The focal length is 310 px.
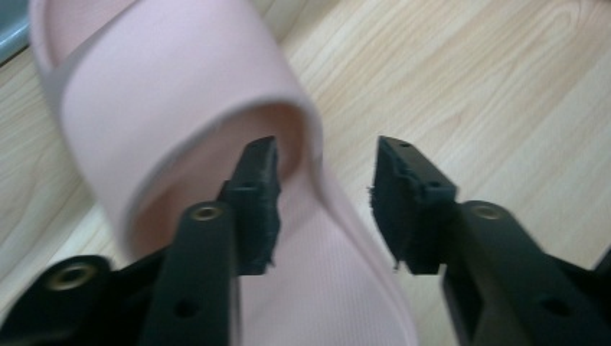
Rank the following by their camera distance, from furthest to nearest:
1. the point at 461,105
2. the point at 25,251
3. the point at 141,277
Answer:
the point at 461,105 > the point at 25,251 > the point at 141,277

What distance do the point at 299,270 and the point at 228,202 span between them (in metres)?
0.10

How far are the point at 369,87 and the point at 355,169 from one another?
4.9cm

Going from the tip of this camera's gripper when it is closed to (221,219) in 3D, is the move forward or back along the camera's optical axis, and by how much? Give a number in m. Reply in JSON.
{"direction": "back", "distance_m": 0.033}

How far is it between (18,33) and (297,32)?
0.14m

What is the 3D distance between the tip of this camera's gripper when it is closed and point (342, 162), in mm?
68

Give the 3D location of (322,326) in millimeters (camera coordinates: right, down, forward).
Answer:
(9, 80, 162)

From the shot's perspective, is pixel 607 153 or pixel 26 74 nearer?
pixel 26 74

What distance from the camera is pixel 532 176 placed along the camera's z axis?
0.615 ft

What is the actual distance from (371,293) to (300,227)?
0.168 ft

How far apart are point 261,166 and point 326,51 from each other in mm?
113

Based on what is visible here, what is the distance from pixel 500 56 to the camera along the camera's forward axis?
0.19m

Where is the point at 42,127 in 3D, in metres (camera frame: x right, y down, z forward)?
(-0.133, -0.023, 0.157)

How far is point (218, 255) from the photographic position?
63 millimetres

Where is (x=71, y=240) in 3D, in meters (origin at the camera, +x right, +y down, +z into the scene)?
(-0.116, 0.033, 0.153)

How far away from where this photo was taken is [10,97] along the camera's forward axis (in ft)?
0.51

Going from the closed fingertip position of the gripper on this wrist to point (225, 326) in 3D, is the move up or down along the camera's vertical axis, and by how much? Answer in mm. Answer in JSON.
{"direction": "down", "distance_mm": 29}

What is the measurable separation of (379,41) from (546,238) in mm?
154

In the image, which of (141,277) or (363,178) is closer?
(141,277)

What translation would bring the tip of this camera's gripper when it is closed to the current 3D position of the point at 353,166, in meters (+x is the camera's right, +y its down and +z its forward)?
(0.022, 0.001, 0.067)

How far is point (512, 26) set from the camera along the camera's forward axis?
19.7cm

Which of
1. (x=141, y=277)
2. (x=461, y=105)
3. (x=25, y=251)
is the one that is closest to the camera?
(x=141, y=277)

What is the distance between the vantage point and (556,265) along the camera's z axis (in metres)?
0.06

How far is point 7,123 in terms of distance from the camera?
155 mm

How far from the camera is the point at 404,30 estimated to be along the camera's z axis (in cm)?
18.7

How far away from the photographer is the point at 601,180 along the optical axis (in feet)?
0.63

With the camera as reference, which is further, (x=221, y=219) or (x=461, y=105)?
(x=461, y=105)
